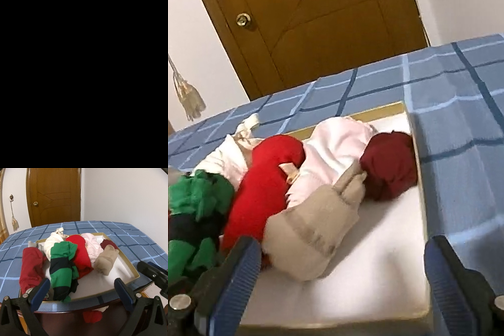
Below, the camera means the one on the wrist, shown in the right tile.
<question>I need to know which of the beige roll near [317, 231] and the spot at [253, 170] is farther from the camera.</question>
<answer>the spot at [253, 170]</answer>
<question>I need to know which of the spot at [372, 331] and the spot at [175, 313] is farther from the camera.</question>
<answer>the spot at [372, 331]</answer>
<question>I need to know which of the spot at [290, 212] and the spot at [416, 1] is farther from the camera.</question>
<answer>the spot at [416, 1]</answer>
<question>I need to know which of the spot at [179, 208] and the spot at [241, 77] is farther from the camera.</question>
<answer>the spot at [241, 77]</answer>
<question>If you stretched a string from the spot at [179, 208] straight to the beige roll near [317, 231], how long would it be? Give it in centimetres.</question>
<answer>12.1 centimetres</answer>
